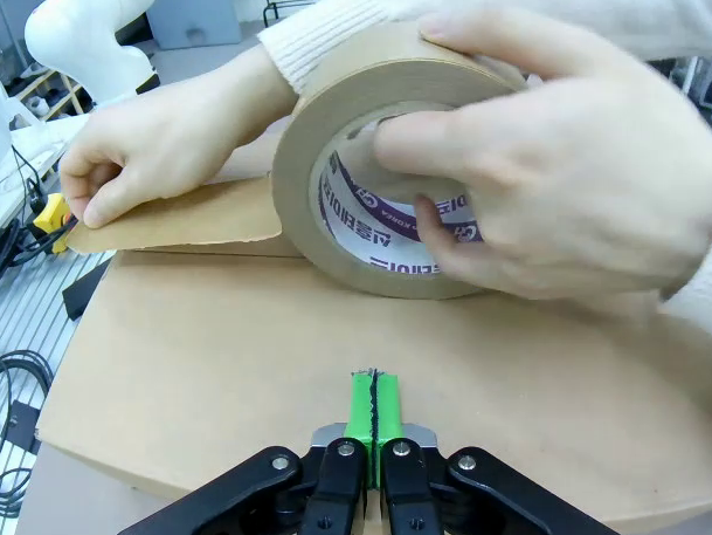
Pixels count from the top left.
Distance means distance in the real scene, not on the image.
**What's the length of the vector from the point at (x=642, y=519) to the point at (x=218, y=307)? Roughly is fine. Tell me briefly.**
About 22 cm.

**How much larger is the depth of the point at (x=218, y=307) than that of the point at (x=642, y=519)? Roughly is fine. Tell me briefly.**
Estimated 9 cm.

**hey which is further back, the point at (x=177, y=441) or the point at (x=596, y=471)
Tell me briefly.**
the point at (x=177, y=441)

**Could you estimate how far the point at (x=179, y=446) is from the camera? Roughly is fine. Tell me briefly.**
Roughly 16 cm.

